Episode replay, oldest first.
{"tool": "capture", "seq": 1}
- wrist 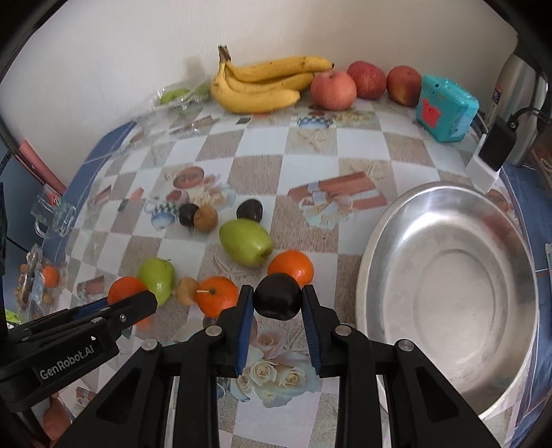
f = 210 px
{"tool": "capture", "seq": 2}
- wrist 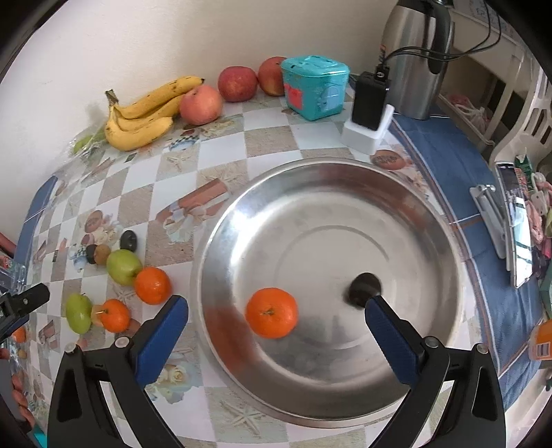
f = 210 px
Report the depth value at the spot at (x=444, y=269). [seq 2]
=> The scene depth at the spot at (x=444, y=269) is 0.147 m.
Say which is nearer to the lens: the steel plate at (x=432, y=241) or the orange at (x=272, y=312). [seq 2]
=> Of the steel plate at (x=432, y=241) and the orange at (x=272, y=312), nearest the camera position is the orange.
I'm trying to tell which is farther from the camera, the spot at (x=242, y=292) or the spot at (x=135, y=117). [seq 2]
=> When the spot at (x=242, y=292) and the spot at (x=135, y=117) are compared by camera distance, the farther is the spot at (x=135, y=117).
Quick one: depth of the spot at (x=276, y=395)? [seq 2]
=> The depth of the spot at (x=276, y=395) is 0.124 m.
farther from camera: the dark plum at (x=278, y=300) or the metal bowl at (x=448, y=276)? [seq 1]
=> Between the dark plum at (x=278, y=300) and the metal bowl at (x=448, y=276), the object deeper in the scene is the metal bowl.
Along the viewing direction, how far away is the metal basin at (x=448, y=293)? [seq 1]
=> The z-distance from the camera to the metal basin at (x=448, y=293) is 0.143 m.
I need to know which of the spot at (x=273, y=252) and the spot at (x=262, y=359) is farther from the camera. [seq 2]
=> Of the spot at (x=273, y=252) and the spot at (x=262, y=359), the more distant from the viewpoint is the spot at (x=273, y=252).
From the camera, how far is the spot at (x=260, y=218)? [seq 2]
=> The spot at (x=260, y=218) appears at a camera distance of 0.202 m.
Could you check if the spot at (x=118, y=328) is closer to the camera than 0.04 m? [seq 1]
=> No.
